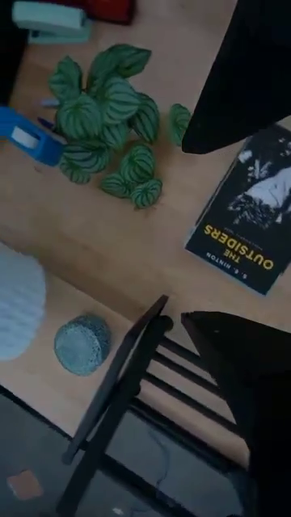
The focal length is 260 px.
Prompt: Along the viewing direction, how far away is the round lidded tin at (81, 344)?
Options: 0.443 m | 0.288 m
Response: 0.288 m

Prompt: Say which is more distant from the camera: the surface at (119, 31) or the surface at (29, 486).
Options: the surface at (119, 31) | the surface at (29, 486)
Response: the surface at (29, 486)

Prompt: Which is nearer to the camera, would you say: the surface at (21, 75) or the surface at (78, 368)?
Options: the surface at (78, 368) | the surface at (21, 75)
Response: the surface at (78, 368)

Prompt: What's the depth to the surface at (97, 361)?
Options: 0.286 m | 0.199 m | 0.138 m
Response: 0.286 m

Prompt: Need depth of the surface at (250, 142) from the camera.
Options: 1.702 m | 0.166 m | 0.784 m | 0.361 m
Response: 0.361 m

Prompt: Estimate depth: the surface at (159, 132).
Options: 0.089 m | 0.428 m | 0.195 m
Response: 0.428 m

